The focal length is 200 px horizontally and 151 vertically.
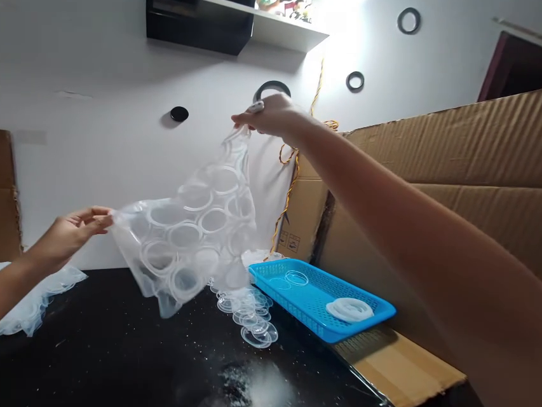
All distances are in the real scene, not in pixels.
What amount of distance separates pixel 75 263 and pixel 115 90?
691 mm

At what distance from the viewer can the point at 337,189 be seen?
0.719 ft

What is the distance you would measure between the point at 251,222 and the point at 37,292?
53.0cm

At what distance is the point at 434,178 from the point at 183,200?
1.594 feet

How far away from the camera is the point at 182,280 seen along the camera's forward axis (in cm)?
28.7

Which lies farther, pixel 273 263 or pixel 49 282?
pixel 273 263

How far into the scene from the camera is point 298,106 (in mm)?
737

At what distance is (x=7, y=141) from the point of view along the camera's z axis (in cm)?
29.5

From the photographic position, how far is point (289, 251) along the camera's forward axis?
782 millimetres

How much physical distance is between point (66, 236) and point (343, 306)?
614 millimetres

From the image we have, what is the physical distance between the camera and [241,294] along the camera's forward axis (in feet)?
1.755

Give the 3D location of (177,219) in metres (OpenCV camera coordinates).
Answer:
(-0.147, 0.036, 0.294)

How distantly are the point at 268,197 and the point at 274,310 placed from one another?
1.455ft

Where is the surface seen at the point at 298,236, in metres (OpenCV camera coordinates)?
(0.082, 0.147, 0.749)

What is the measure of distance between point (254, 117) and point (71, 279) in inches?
26.36

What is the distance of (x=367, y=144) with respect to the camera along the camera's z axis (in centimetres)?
60.8

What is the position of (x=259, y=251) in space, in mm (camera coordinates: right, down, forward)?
(-41, 221, 718)

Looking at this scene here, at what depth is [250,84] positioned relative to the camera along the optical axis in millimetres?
634

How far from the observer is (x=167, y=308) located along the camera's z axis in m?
0.248
